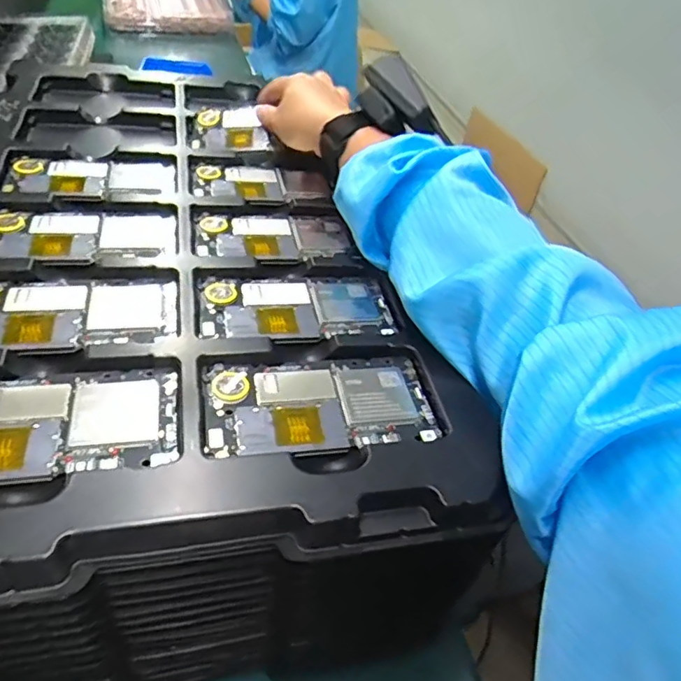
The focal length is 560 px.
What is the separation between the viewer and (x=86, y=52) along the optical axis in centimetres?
107.4

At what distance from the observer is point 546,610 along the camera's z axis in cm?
24.2

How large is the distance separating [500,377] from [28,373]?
0.823ft

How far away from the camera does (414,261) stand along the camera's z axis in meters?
0.345

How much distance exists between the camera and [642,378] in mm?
241

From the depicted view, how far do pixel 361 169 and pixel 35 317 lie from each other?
0.227m

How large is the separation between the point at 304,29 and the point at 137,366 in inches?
56.89

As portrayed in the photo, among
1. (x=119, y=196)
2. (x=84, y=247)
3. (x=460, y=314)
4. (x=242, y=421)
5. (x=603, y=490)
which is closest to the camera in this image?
(x=603, y=490)

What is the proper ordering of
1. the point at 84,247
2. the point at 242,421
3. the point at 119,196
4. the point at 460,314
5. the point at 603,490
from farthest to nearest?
the point at 119,196
the point at 84,247
the point at 460,314
the point at 242,421
the point at 603,490

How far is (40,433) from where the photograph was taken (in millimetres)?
265

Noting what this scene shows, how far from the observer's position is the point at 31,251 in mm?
363

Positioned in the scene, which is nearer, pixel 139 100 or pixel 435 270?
pixel 435 270

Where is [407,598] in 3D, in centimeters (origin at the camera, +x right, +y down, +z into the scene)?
(4.9, 19.1, 40.9)

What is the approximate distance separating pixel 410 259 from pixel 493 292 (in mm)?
64

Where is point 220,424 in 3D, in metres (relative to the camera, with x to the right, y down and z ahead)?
(-0.063, 0.044, 0.290)

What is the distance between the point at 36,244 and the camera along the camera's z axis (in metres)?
0.369

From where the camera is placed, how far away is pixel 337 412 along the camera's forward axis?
30.5 cm

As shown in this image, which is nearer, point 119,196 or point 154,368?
point 154,368

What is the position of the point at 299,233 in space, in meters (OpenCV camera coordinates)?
(-0.032, -0.083, 0.430)

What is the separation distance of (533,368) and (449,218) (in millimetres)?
120

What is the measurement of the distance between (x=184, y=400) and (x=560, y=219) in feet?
7.663

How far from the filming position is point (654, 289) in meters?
1.686
